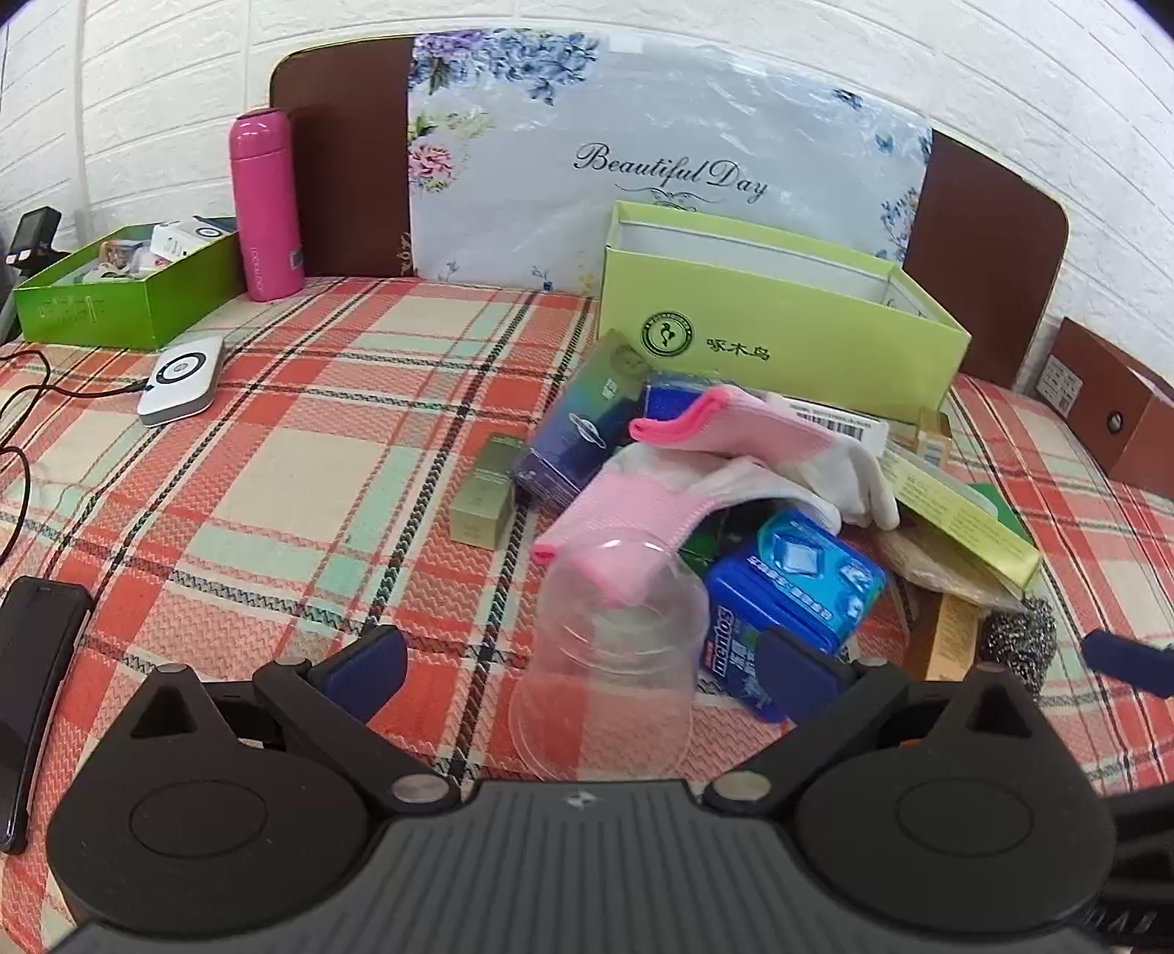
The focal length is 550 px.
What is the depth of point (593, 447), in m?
0.275
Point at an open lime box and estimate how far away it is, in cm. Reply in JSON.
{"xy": [778, 323], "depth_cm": 34.0}
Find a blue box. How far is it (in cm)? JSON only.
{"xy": [793, 588], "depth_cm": 17.9}
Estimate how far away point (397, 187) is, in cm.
44.9
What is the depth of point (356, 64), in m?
0.364
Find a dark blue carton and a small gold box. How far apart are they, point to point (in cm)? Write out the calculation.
Dark blue carton: pixel (580, 434), depth: about 27.3 cm
Small gold box: pixel (489, 492), depth: about 25.1 cm
Gap across the image: about 5.2 cm
Depth gap = 27.3 - 25.1 = 2.2 cm
Distance = sqrt(gap across the image^2 + depth gap^2) = sqrt(5.2^2 + 2.2^2) = 5.6 cm
